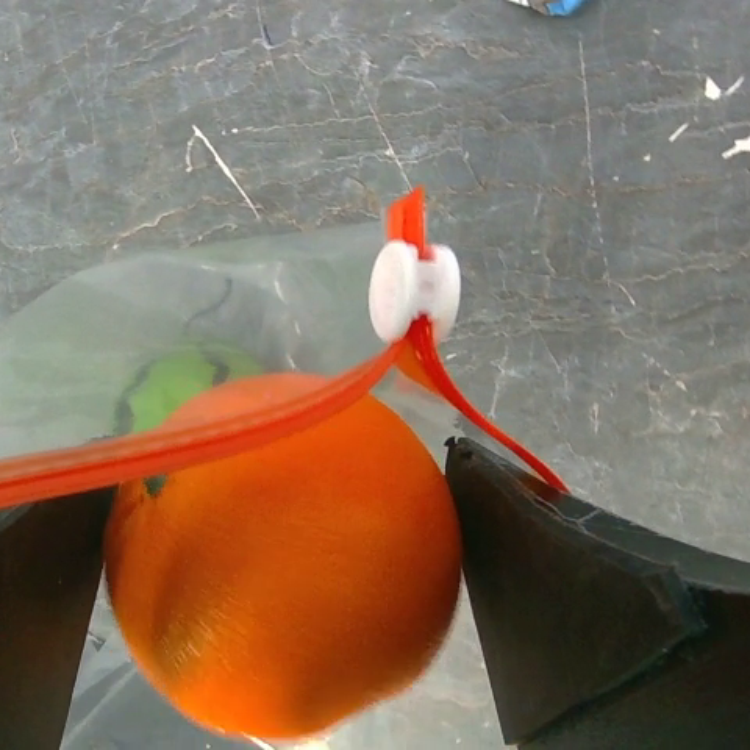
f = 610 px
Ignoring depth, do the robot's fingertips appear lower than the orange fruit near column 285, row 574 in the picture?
No.
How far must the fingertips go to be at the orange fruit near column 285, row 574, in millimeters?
Distance is 46mm.
